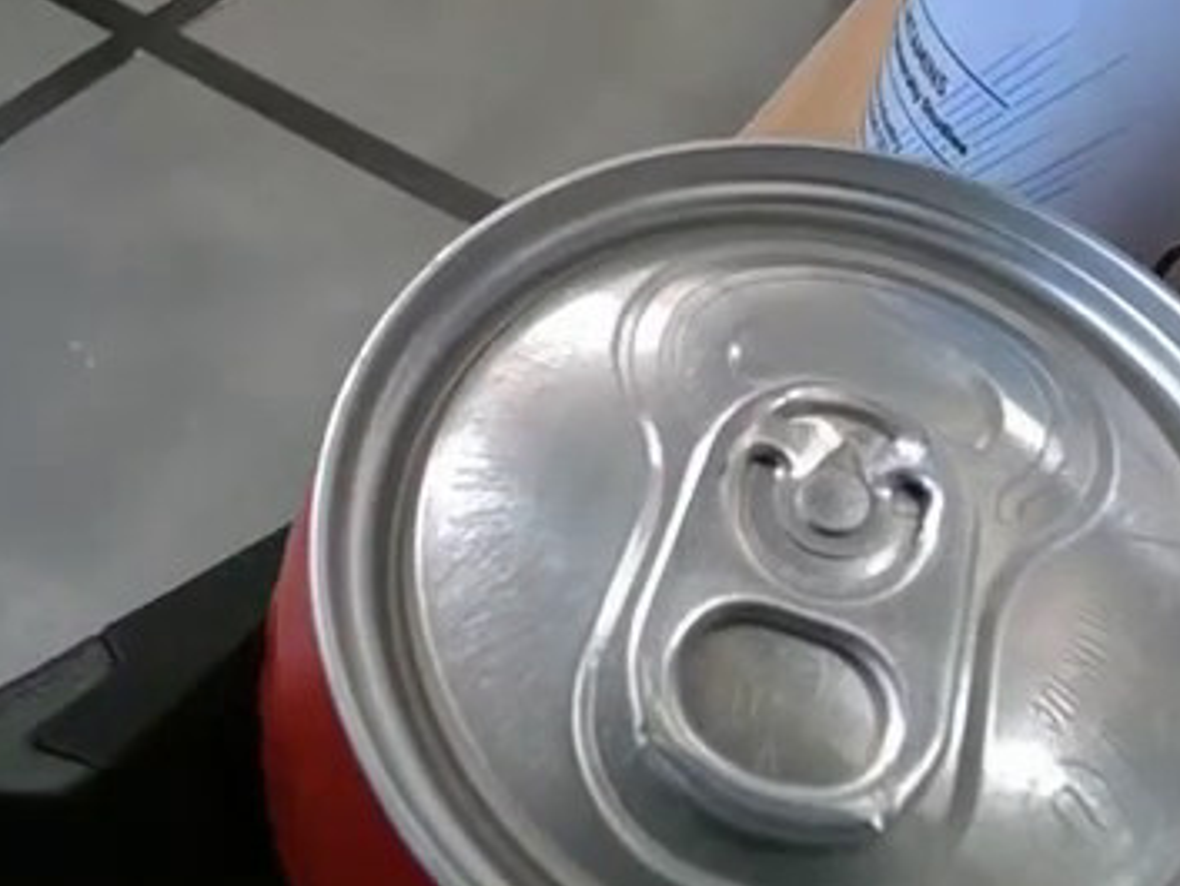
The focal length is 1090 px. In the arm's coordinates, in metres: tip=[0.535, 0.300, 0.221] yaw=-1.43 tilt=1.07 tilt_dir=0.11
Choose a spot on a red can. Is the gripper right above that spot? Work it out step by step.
Red can: at (817, 556)
Spot straight below the gripper: (707, 552)
Offset right in the picture: about -0.001 m
Offset up in the picture: about -0.025 m
Picture right, in the arm's axes = (cos(yaw), sin(yaw)) = (cos(-1.43), sin(-1.43)) = (0.140, -0.990)
Picture up, in the arm's axes = (-sin(yaw), cos(yaw)) = (0.990, 0.140)
Move = offset right * picture right + offset up * picture up = -0.001 * (0.140, -0.990) + (-0.025) * (0.990, 0.140) = (-0.025, -0.003) m
New position = tip + move = (0.535, 0.300) + (-0.025, -0.003) = (0.510, 0.297) m
Length of the move = sqrt((-0.025)^2 + (-0.003)^2) = 0.025 m
Lined up (within 0.02 m)? 0.025 >= 0.02, so no
